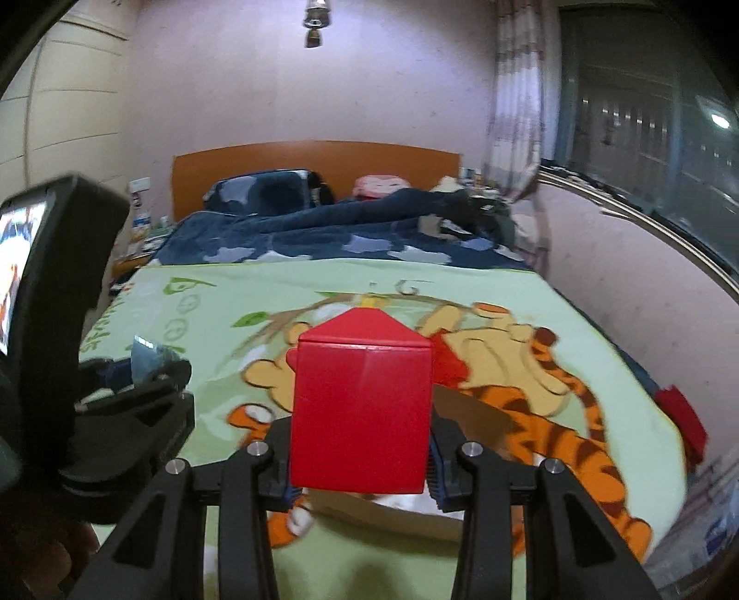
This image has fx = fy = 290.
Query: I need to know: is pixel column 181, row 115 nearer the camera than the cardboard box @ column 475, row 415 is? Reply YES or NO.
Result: NO
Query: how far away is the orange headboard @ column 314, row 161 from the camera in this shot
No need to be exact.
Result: about 60 inches
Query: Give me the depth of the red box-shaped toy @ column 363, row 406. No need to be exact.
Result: about 3 inches
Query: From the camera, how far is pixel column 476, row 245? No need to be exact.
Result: about 50 inches
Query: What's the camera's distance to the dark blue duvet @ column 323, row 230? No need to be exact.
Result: about 48 inches
